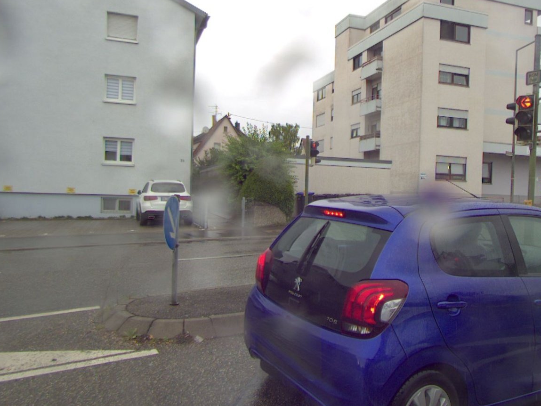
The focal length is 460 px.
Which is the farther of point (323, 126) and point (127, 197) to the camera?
point (323, 126)

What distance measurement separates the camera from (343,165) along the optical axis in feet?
67.9

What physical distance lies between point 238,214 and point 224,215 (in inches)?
195

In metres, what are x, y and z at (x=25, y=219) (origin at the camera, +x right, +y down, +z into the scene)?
(-10.11, 0.63, 19.74)

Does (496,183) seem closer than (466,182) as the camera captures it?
No

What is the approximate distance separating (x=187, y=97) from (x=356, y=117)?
19.5 m

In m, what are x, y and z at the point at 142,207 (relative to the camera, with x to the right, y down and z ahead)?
(-4.48, 0.13, 16.53)

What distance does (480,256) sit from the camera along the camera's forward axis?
10.0 ft

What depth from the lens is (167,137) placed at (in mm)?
21197

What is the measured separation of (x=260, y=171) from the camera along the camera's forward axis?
17.2m

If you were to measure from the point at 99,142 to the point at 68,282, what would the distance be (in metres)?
5.90

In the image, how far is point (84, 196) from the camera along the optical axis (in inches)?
802

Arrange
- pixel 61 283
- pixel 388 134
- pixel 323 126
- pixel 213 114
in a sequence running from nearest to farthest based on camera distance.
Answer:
1. pixel 61 283
2. pixel 388 134
3. pixel 323 126
4. pixel 213 114

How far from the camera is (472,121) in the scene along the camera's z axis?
1203 inches

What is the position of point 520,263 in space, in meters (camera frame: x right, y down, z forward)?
(1.96, 0.46, 3.56)

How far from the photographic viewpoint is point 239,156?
59.3 ft

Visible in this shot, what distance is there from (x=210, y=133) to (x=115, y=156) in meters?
44.2

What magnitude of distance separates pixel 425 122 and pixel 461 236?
92.8ft

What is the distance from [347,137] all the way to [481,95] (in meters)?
11.0

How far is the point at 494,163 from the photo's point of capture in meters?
33.4

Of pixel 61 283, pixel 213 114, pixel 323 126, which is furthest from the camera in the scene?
pixel 213 114

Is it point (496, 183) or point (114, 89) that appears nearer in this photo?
point (114, 89)

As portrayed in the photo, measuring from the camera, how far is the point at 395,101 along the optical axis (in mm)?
31829
